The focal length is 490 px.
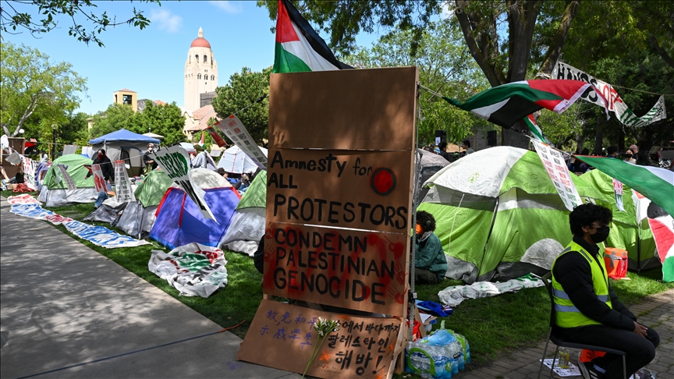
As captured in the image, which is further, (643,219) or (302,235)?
(643,219)

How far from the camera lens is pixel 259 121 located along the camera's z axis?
43.7 meters

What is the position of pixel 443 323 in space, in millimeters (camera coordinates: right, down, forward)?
(941, 1183, 4359)

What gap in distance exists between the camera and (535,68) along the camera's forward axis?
14328 millimetres

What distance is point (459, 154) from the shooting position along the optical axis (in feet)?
54.5

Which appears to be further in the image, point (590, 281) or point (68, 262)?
point (68, 262)

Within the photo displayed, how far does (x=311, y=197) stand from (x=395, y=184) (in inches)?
29.8

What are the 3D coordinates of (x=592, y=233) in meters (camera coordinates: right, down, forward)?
(1.82, 0.31, 3.52)

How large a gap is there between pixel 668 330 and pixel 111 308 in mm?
5963

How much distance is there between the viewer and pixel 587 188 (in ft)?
24.9

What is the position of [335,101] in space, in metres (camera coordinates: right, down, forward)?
(-0.02, -0.71, 3.98)

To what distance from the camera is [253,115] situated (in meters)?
42.8

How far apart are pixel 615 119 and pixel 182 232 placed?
26794 mm

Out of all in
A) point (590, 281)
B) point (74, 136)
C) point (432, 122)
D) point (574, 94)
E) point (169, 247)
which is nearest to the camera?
point (590, 281)

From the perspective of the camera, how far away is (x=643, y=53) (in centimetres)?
2436

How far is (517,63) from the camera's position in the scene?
9.74m

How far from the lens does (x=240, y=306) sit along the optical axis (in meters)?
5.61

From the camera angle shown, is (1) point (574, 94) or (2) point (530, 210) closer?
(1) point (574, 94)

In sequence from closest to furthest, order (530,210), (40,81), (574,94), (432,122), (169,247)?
(574,94), (530,210), (169,247), (432,122), (40,81)

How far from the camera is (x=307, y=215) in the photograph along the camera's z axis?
416 cm

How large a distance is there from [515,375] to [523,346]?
72 cm

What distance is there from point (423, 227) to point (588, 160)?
2.10 m

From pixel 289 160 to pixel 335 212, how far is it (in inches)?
24.1
